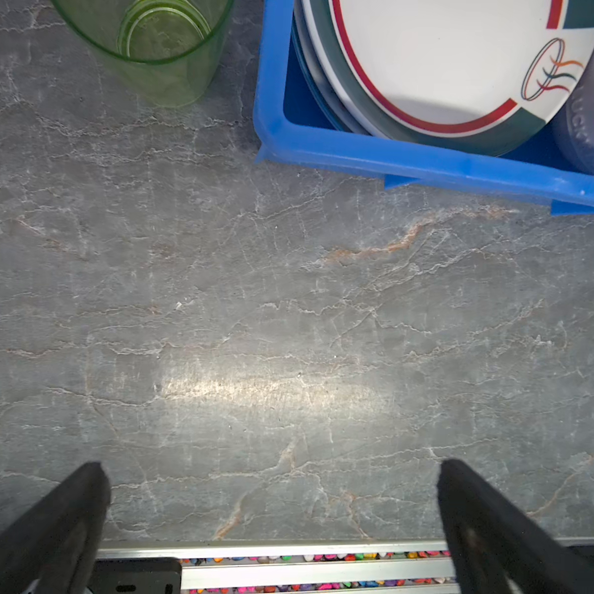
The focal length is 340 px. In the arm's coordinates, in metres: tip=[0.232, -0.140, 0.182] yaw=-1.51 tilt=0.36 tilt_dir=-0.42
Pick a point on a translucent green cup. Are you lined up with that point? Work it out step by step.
Translucent green cup: pixel (155, 40)
Where the gripper would land: (223, 327)
Gap right in the image ≈ -0.043 m
Gap up in the image ≈ 0.187 m
Image right, in the arm's axes = (cos(yaw), sin(yaw)) = (cos(-1.51), sin(-1.51)) = (0.061, -0.998)
Image up, in the arm's axes = (-sin(yaw), cos(yaw)) = (0.998, 0.061)
Move = gap right × image right + gap up × image up = -0.043 × (0.061, -0.998) + 0.187 × (0.998, 0.061) = (0.184, 0.054) m
Goal = tip + move = (0.232, -0.140) + (0.184, 0.054) = (0.416, -0.086) m
Distance to move = √(0.184² + 0.054²) = 0.192 m
Lined up (within 0.02 m)? 0.192 ≥ 0.02, so no
